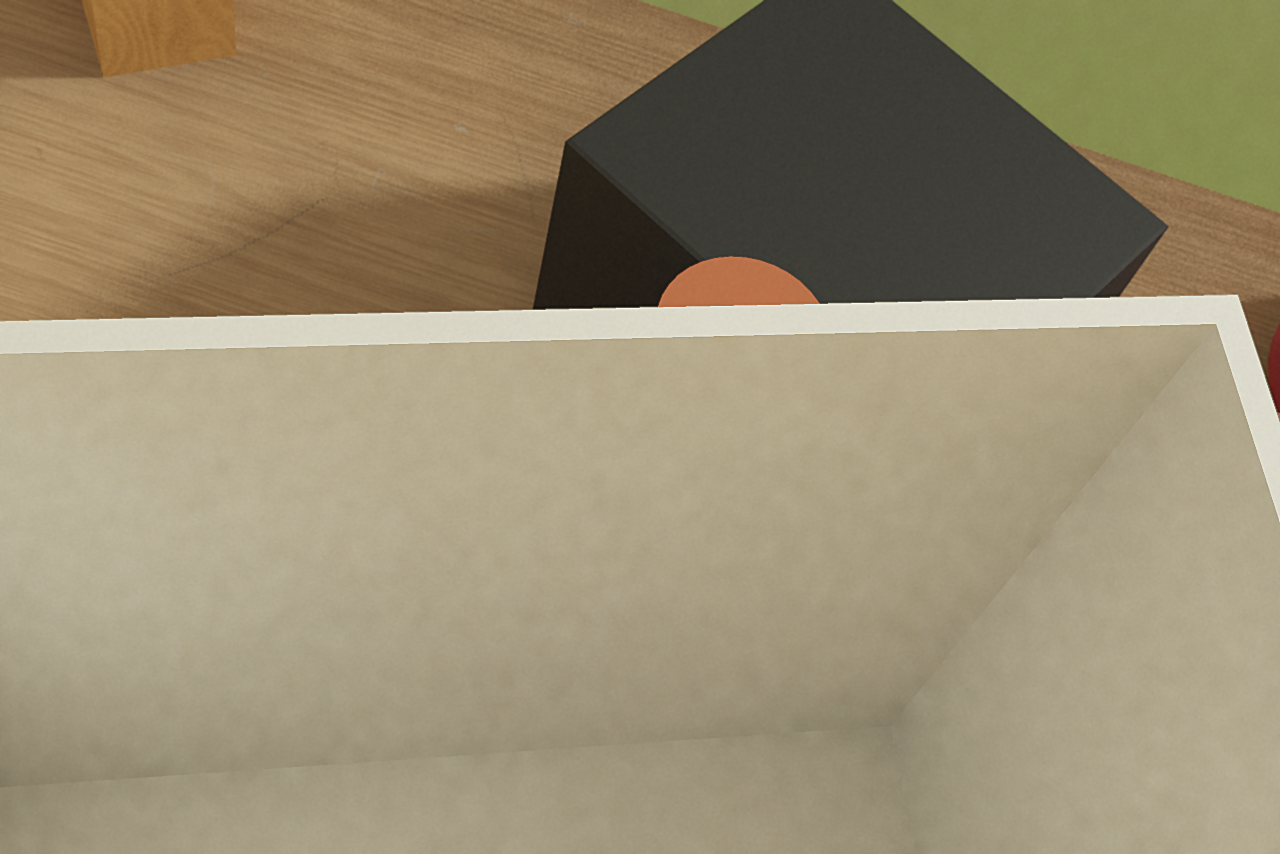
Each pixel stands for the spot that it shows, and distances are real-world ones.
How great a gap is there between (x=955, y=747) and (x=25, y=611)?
180mm

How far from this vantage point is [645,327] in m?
0.24

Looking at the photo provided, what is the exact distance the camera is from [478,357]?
23.9 centimetres

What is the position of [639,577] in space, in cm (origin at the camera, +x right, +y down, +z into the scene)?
(0.0, 2.6, 31.0)

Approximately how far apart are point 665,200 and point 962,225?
61mm

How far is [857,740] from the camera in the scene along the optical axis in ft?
1.30

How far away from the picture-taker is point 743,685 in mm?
364

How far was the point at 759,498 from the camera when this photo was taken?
0.29m

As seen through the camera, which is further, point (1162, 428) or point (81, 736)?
point (81, 736)

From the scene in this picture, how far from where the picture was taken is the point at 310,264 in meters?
0.44

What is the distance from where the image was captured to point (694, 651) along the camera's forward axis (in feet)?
1.13

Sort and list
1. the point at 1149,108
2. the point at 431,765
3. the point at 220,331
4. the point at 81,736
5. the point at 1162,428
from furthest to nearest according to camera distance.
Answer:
the point at 1149,108
the point at 431,765
the point at 81,736
the point at 1162,428
the point at 220,331

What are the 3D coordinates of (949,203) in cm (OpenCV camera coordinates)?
(6.3, -4.6, 37.0)

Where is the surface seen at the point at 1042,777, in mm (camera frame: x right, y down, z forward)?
(71, 62, 320)

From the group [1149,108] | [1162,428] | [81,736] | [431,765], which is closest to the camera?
[1162,428]

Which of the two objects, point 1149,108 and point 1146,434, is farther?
point 1149,108

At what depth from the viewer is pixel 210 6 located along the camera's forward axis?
0.45 meters

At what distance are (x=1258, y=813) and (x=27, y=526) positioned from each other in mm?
180

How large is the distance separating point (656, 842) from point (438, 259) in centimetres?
15.3

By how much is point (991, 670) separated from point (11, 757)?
0.19 m

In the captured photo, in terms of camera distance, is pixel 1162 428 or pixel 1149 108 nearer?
pixel 1162 428

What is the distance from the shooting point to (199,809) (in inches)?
14.45

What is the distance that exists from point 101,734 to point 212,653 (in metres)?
0.04
